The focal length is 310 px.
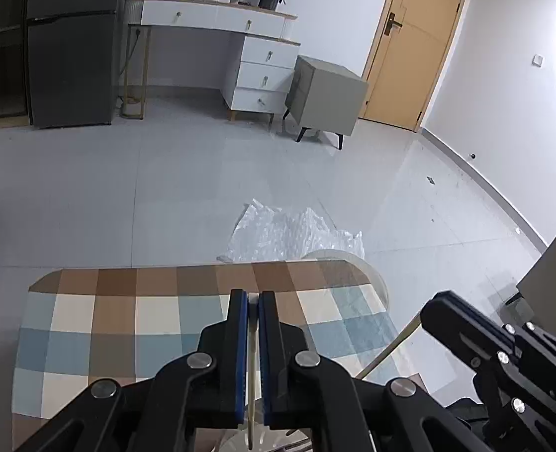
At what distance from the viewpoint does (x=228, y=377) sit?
7.1 cm

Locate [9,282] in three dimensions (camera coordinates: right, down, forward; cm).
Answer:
(-78.6, 17.1, 63.6)

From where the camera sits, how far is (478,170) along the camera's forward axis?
92.76 inches

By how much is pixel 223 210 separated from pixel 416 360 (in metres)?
0.877

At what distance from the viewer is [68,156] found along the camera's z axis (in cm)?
115.2

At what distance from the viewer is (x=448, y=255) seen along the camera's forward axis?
132.6cm

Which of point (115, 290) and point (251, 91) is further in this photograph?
point (251, 91)

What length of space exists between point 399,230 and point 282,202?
568 millimetres

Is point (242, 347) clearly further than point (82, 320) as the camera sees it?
No

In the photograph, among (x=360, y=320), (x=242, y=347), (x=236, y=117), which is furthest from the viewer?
(x=236, y=117)

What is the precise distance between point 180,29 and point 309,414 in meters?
2.173

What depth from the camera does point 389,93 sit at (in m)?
2.506

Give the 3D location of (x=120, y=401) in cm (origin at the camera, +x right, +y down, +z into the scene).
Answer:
(-3.8, 4.4, 5.9)

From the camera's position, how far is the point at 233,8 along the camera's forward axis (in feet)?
4.213

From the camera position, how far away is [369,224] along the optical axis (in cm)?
134.2

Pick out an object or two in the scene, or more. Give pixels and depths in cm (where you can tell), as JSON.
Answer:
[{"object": "chopstick", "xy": [253, 384]}, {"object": "checked cloth", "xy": [112, 334], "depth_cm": 34.6}]

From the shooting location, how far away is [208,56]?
185.3cm

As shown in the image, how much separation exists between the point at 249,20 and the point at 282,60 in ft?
1.056
